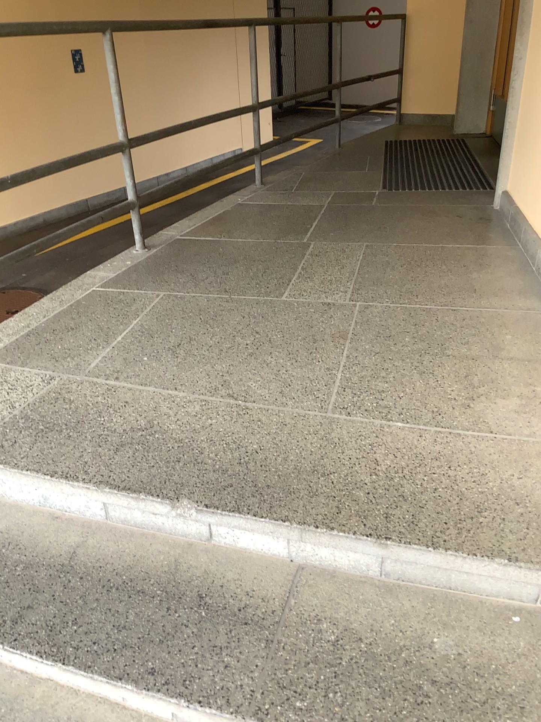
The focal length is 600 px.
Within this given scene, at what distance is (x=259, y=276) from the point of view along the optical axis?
2.44 meters

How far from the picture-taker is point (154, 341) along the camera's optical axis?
1967 mm

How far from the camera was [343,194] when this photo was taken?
11.6ft

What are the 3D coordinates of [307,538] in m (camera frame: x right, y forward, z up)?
(0.08, 1.25, -0.39)

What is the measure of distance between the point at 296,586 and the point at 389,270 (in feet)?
4.95

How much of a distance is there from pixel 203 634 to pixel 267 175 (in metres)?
3.29

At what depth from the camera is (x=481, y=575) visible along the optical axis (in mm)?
1172

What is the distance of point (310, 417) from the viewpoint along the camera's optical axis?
1542mm

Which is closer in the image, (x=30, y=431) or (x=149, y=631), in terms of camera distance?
(x=149, y=631)

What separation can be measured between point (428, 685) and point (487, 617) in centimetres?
20

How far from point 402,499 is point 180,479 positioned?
493 mm

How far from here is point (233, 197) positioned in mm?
3510

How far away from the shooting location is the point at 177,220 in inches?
124

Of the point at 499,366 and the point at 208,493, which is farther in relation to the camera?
the point at 499,366

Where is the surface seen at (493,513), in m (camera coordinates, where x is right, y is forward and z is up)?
(0.45, 1.21, -0.32)

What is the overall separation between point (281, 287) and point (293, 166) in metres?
2.20

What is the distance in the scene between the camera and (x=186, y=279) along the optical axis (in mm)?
2449

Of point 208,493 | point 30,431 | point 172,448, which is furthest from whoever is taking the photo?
point 30,431

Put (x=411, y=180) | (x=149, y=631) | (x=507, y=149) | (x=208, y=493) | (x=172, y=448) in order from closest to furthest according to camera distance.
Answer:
(x=149, y=631) < (x=208, y=493) < (x=172, y=448) < (x=507, y=149) < (x=411, y=180)

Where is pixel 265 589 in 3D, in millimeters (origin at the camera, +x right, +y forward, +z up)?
(-9, 1247, -493)

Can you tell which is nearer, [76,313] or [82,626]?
[82,626]

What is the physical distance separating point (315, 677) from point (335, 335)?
1085mm

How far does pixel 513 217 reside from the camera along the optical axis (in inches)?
114
